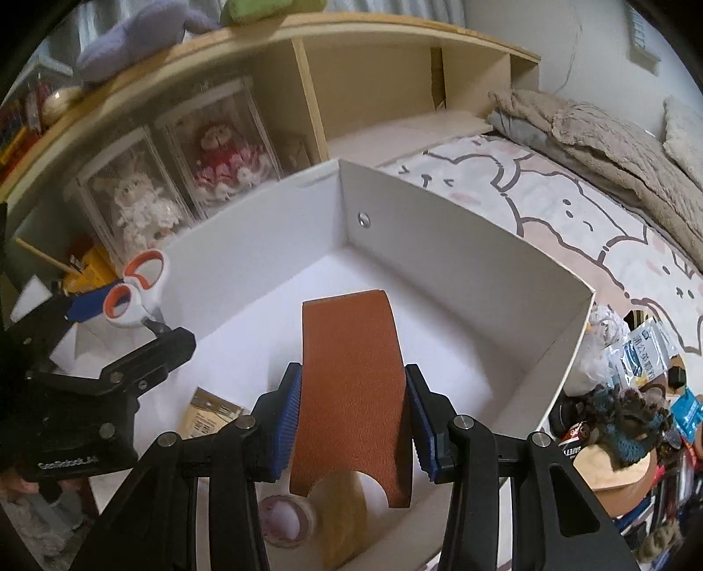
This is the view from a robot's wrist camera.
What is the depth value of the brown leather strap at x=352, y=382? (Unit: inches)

4 in

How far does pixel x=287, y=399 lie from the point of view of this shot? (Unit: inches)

4 in

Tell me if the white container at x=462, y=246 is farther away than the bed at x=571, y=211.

Nope

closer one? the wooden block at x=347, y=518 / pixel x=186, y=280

The wooden block at x=347, y=518

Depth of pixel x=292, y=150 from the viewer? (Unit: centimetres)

39 cm

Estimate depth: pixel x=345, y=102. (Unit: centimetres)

56 cm

